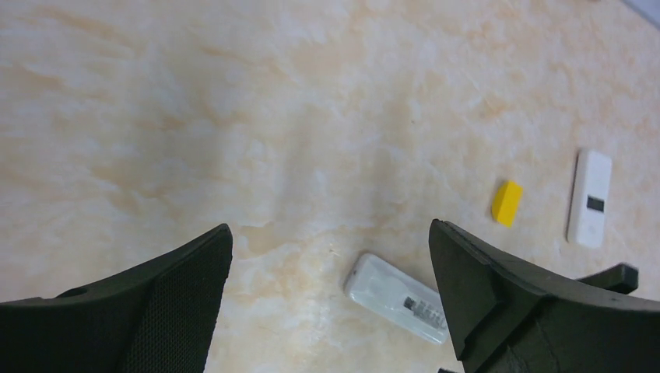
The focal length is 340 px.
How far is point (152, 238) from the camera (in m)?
0.27
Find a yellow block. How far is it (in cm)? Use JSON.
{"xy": [510, 193], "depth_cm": 39.9}
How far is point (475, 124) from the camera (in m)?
0.40
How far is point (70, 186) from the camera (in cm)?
25.0
